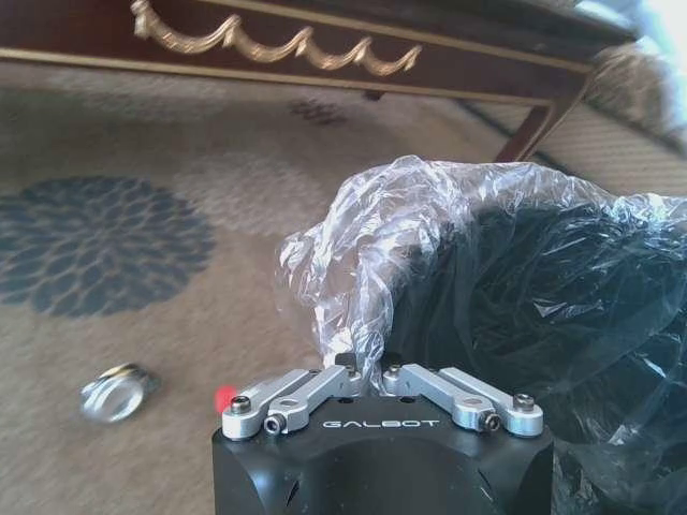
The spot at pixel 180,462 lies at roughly 0.490 m from the camera.
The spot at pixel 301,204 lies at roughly 0.963 m from the camera.
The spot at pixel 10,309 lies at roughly 0.574 m from the camera.
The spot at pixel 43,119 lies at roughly 0.930 m from the camera.
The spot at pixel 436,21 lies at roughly 0.696 m from the camera.
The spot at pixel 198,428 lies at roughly 0.525 m from the camera.
